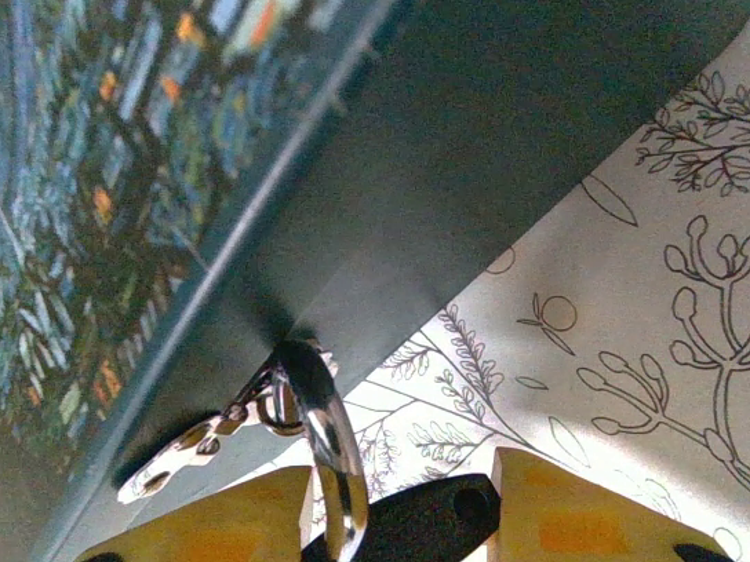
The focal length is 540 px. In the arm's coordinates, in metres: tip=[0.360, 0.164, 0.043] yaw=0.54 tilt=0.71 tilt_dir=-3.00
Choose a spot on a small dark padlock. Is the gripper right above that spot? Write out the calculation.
Small dark padlock: pixel (411, 532)
Where the gripper would land: (480, 425)
Error right in the image ≈ 0.011 m, ignoring height (the point only appears left of the landing spot because of the viewpoint)
Error up in the image ≈ 0.003 m
Image right, in the arm's axes = (cos(yaw), sin(yaw)) = (cos(0.54), sin(0.54)) = (0.858, 0.514)
Image up, in the arm's axes = (-sin(yaw), cos(yaw)) = (-0.514, 0.858)
Move = error right × image right + error up × image up = 0.011 × (0.858, 0.514) + 0.003 × (-0.514, 0.858) = (0.008, 0.008) m
New position = tip + move = (0.360, 0.164) + (0.008, 0.008) = (0.368, 0.172) m
Length of the move = √(0.008² + 0.008²) = 0.011 m
Lined up (within 0.02 m)? 0.011 < 0.02, so yes
